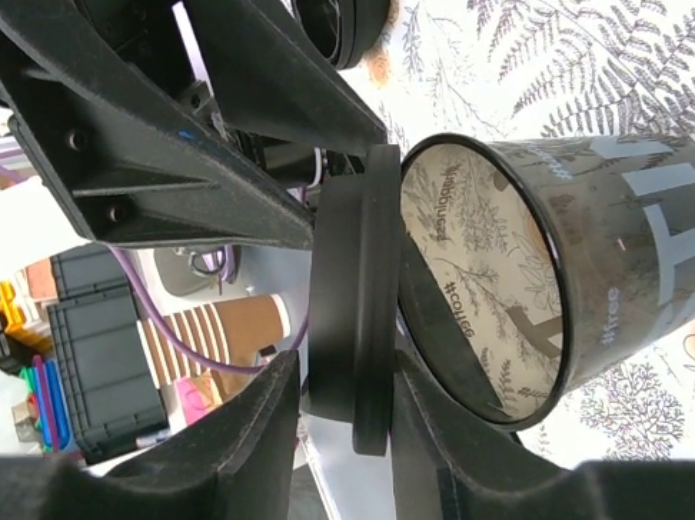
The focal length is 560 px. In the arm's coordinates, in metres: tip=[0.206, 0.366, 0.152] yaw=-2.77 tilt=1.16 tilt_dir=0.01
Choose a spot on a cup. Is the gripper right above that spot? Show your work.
Cup: pixel (555, 253)
Going straight down, the gripper lands at: (693, 258)
Gap right in the image ≈ 0.021 m (measured parallel to the ground, though from here the point appears left of the landing spot)
Gap up in the image ≈ 0.031 m
Image right, in the arm's axes = (cos(yaw), sin(yaw)) = (cos(-2.77), sin(-2.77)) = (-0.932, -0.363)
Image up, in the arm's axes = (-sin(yaw), cos(yaw)) = (0.363, -0.932)
Move = gap right × image right + gap up × image up = 0.021 × (-0.932, -0.363) + 0.031 × (0.363, -0.932) = (-0.008, -0.037) m
Goal = tip + move = (0.206, 0.366) + (-0.008, -0.037) = (0.198, 0.329) m
Distance to move = √((-0.008)² + (-0.037)²) = 0.038 m
Lined up (within 0.02 m)? 0.038 ≥ 0.02, so no
